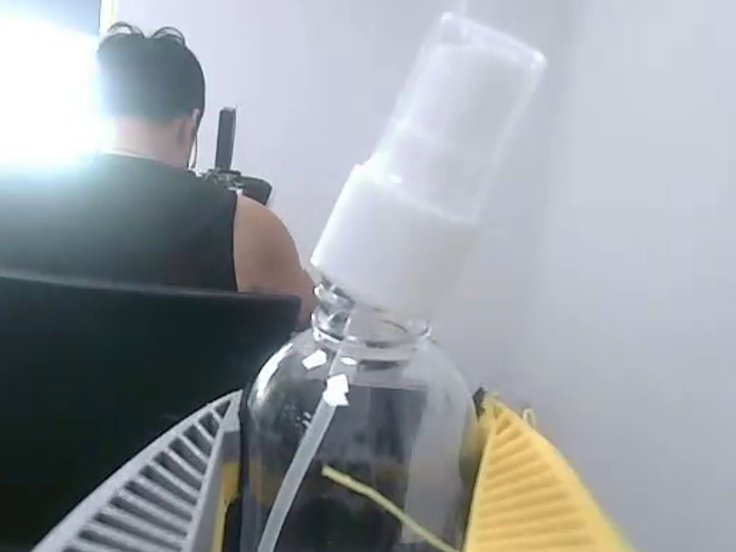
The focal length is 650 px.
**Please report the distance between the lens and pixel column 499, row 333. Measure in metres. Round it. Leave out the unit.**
1.9

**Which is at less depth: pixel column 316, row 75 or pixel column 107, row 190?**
pixel column 107, row 190

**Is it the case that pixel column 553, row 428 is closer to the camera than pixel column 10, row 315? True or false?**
False.

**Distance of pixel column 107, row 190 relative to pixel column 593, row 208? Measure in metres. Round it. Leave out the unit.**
1.1

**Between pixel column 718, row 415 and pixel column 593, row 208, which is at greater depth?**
pixel column 593, row 208

